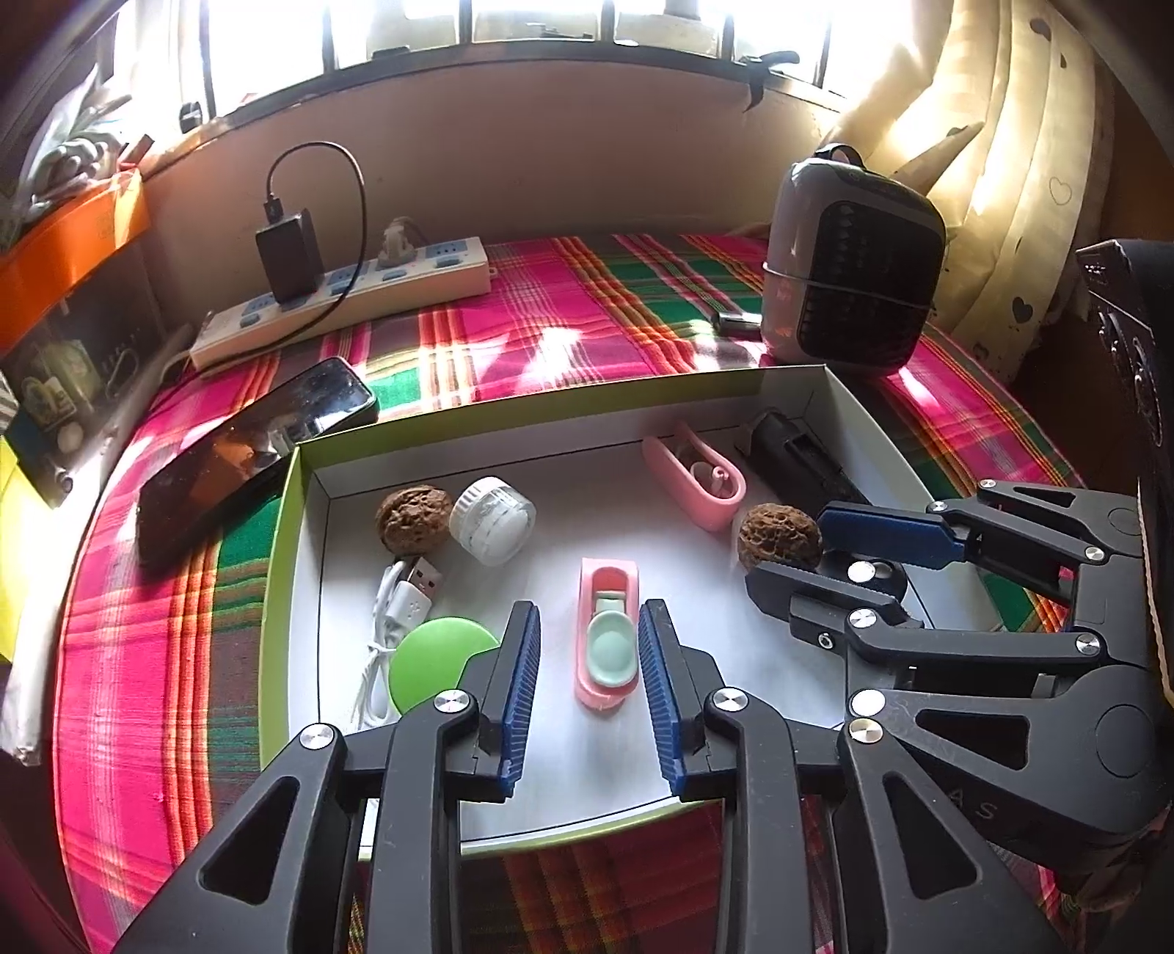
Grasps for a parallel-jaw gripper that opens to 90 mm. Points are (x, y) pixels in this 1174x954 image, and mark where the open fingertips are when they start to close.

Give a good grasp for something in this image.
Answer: [[562, 789], [586, 872]]

